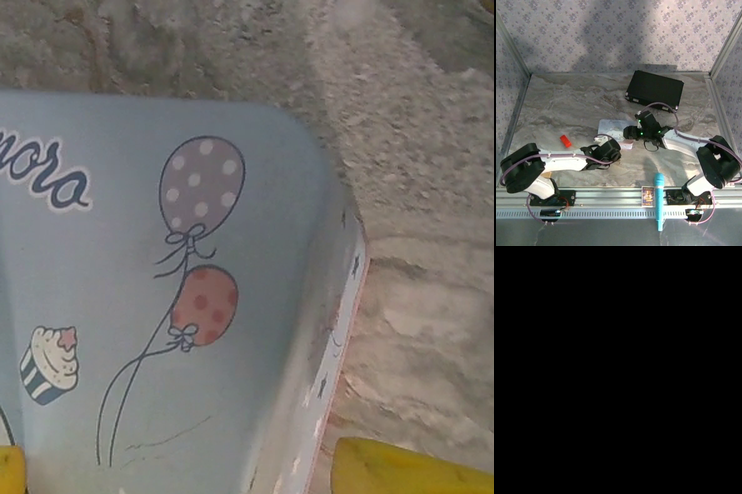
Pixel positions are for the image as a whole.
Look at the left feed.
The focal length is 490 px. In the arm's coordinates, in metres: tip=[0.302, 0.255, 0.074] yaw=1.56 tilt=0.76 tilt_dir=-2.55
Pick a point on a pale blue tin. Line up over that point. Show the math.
Pale blue tin: at (89, 294)
Where the gripper would land: (182, 465)
Offset right in the image: about -0.010 m
Offset up in the image: about 0.032 m
Image right, in the arm's axes = (cos(yaw), sin(yaw)) = (cos(1.56), sin(1.56)) = (0.011, 1.000)
Image up, in the arm's axes = (-sin(yaw), cos(yaw)) = (-1.000, 0.011)
Move = offset right * image right + offset up * image up = -0.010 * (0.011, 1.000) + 0.032 * (-1.000, 0.011) = (-0.032, -0.010) m
Target = tip + move = (0.302, 0.255) + (-0.032, -0.010) = (0.270, 0.245) m
Distance to move = sqrt((-0.032)^2 + (-0.010)^2) = 0.034 m
Lined up to begin with (within 0.02 m)? 0.034 >= 0.02, so no
